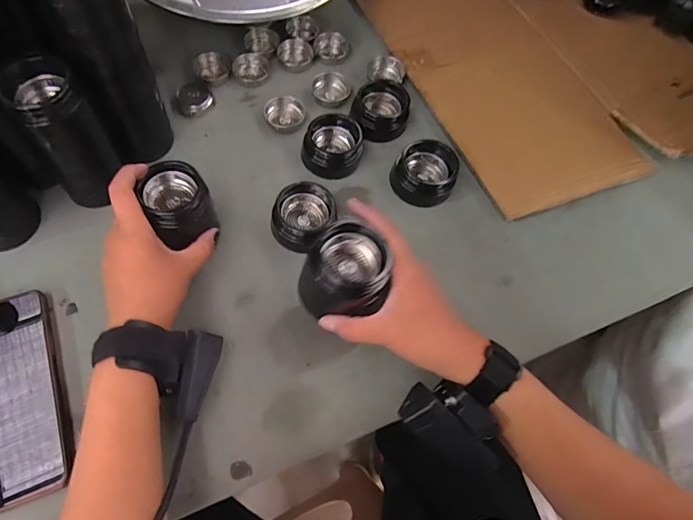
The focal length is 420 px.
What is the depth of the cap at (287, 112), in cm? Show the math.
Endpoints: (263, 114), (306, 114)
Physical size ~ 4.7 cm
Size in the image = 306 - 263 = 43 px
Distance from the camera = focal length * physical size / size in the image = 420 * 4.7 / 43 = 45.9 cm
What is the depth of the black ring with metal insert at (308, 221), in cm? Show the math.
Endpoints: (304, 181), (304, 253)
Physical size ~ 6.8 cm
Size in the image = 253 - 181 = 72 px
Distance from the camera = focal length * physical size / size in the image = 420 * 6.8 / 72 = 39.7 cm
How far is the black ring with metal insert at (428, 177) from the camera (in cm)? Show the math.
Endpoints: (389, 173), (458, 173)
Physical size ~ 6.9 cm
Size in the image = 458 - 389 = 69 px
Distance from the camera = focal length * physical size / size in the image = 420 * 6.9 / 69 = 42.0 cm
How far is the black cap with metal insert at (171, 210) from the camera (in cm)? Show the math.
Endpoints: (153, 164), (197, 239)
Physical size ~ 7.6 cm
Size in the image = sqrt((197 - 153)**2 + (239 - 164)**2) = 87 px
Distance from the camera = focal length * physical size / size in the image = 420 * 7.6 / 87 = 36.7 cm
